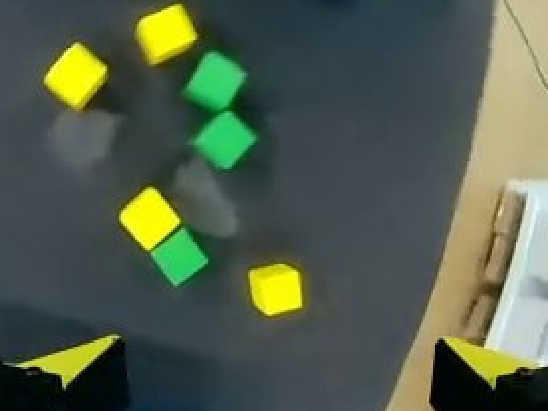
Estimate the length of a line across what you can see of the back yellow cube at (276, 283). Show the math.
Actual size ≈ 4.0 cm
Endpoints: (276, 264), (276, 317)
Apparent size = 317 − 264 = 53 px
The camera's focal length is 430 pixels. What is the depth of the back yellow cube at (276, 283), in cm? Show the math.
Depth = focal length × actual size ÷ apparent size = 430 × 4.0 ÷ 53 = 32.5 cm
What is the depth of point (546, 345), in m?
1.166
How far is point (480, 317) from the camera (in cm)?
144.2
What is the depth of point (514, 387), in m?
0.070
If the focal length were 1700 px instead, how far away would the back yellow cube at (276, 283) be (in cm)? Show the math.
Depth = focal length × actual size ÷ apparent size = 1700 × 4.0 ÷ 53 = 128.3 cm
